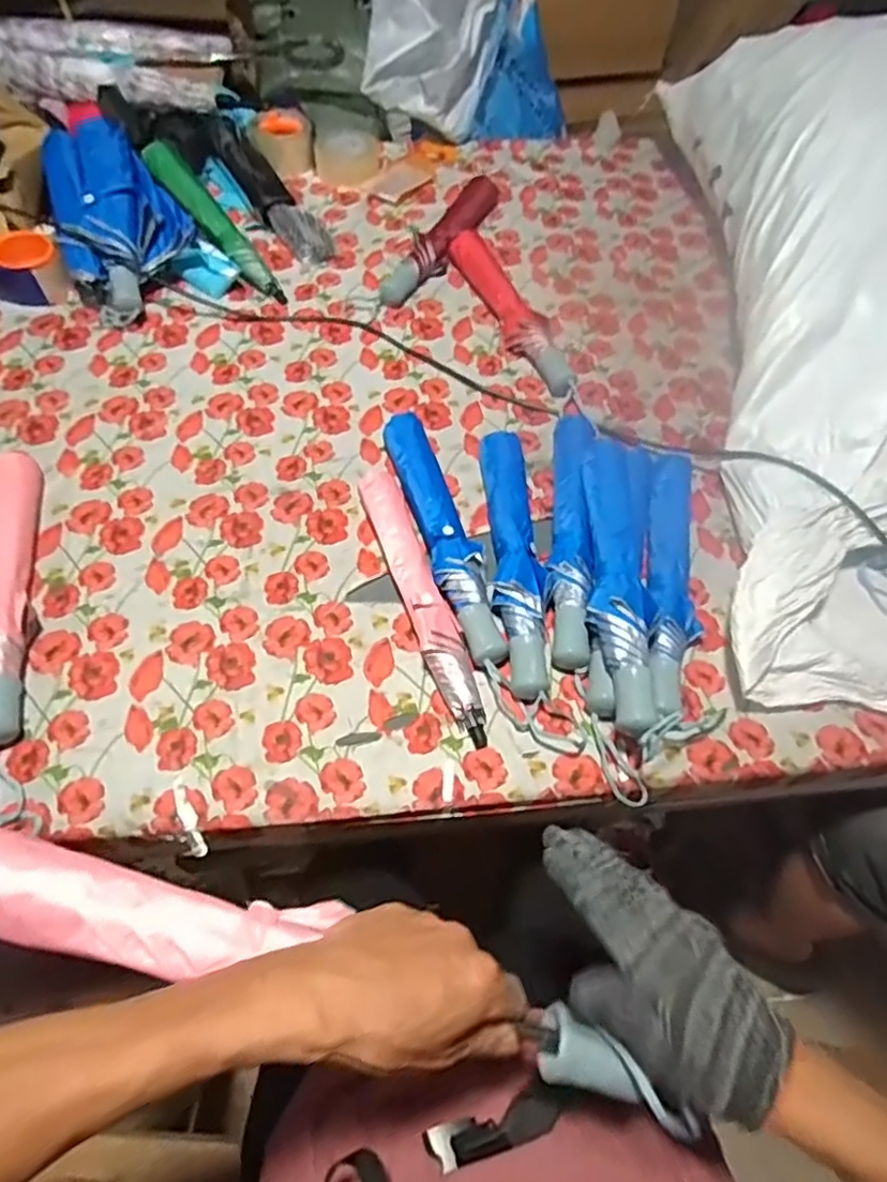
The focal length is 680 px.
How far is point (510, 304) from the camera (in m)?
0.96
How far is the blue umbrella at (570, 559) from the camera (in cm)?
76.4
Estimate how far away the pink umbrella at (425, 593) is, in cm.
70.7
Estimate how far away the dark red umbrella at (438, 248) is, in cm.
103.4
